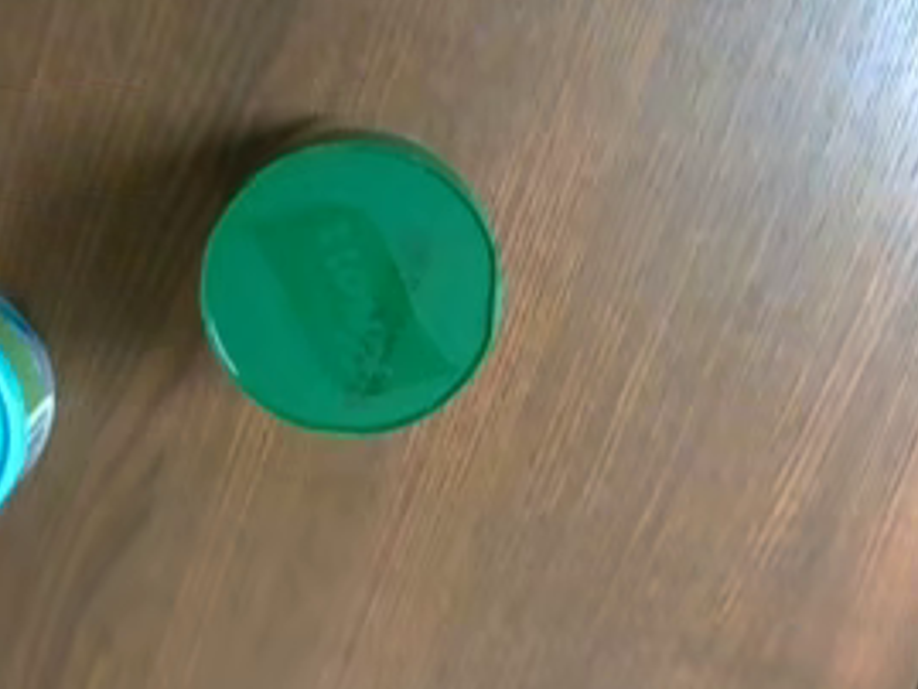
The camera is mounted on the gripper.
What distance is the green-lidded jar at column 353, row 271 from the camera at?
24 cm from the camera.
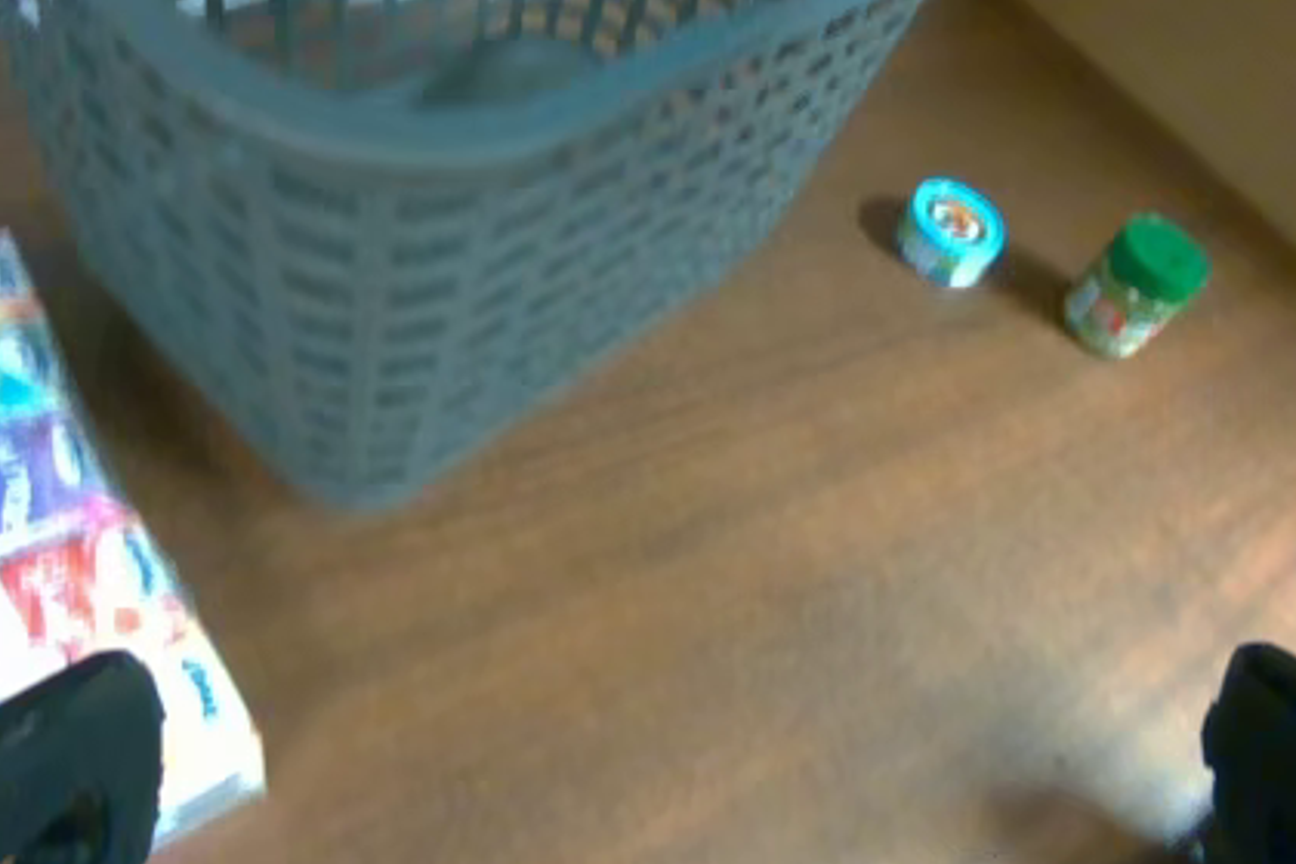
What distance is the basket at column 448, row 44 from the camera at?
65 cm from the camera.
